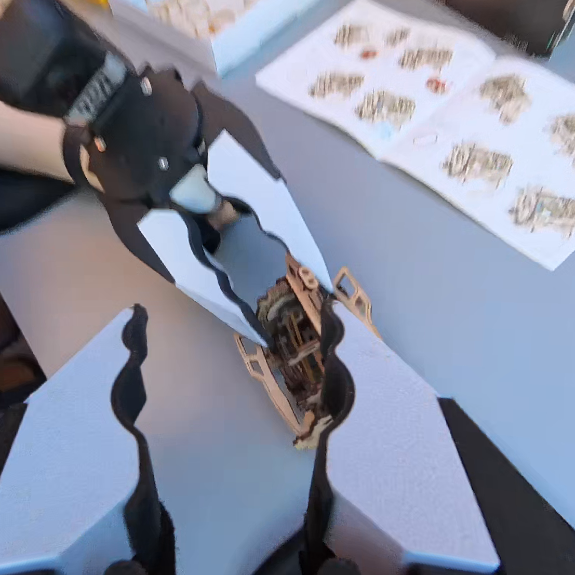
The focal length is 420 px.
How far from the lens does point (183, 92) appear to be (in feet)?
0.775

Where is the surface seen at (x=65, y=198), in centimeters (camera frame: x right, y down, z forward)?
(-20.5, -7.8, 37.2)

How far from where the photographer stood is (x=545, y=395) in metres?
0.262

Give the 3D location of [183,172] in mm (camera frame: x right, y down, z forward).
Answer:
(-63, -63, 247)

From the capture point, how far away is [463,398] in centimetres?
26.3

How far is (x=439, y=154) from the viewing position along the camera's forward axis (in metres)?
0.356

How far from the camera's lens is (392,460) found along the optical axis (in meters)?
0.076

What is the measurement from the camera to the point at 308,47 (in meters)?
0.443

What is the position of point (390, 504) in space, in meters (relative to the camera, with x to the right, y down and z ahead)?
(0.016, 0.037, 0.068)

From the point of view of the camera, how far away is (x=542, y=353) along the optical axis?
0.276 m

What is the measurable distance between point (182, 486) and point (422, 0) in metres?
0.489

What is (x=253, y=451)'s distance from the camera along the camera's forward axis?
25.2 cm

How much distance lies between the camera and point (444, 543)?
0.062m
